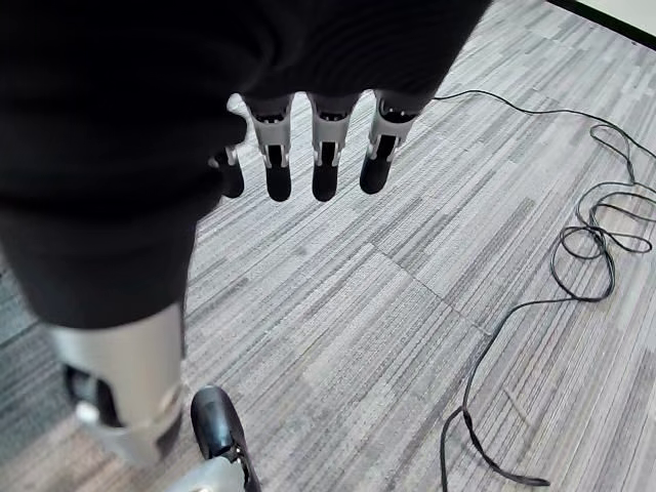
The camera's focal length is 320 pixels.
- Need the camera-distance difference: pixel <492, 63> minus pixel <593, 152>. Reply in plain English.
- In this image, pixel <492, 63> is behind pixel <593, 152> by roughly 18.4 cm.
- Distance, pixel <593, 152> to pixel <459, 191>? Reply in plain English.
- The direct distance between pixel <593, 152> and pixel <459, 191> works out to 45.3 cm.
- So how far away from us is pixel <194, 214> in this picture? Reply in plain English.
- From the lens, pixel <194, 214> is about 10.4 cm away.
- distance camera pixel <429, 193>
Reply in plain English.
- Pixel <429, 193> lies at roughly 80.5 cm from the camera.
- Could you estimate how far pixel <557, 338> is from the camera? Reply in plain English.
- The scene depth at pixel <557, 338> is 63.1 cm.
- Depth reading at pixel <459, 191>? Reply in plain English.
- In camera coordinates, pixel <459, 191> has a depth of 81.4 cm.
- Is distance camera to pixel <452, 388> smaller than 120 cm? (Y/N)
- Y
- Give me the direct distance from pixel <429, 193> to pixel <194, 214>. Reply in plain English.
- The direct distance between pixel <429, 193> and pixel <194, 214> works out to 78.5 cm.
